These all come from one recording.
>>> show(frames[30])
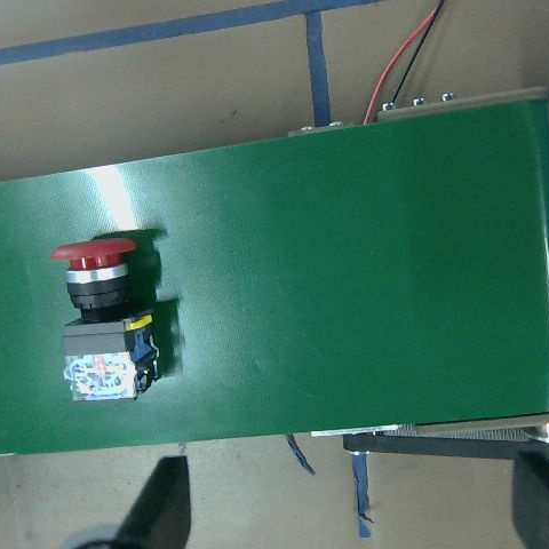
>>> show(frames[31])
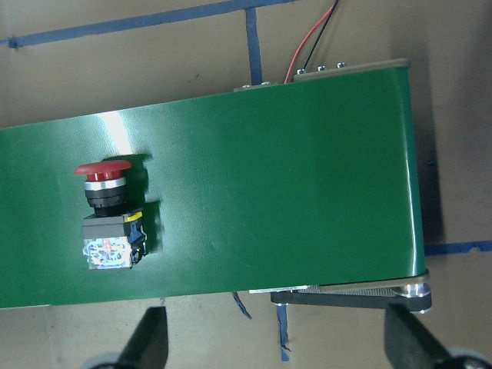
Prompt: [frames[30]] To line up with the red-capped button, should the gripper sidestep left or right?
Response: left

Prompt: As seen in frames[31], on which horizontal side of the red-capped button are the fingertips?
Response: right

